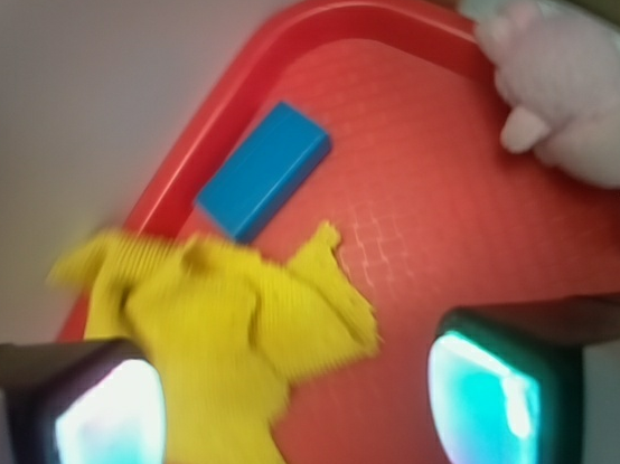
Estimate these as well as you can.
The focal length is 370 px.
what's the real distance the blue block at [266, 170] to the spot at [245, 159]
0.013 meters
please estimate depth for the spot at [571, 166]
0.128 meters
Depth-wise, which is further back, the spot at [299, 84] or the spot at [75, 210]?
The spot at [299, 84]
What's the range from the camera to the spot at [584, 263]?
0.141 meters
What is the depth value of the blue block at [266, 170]?
0.164 meters
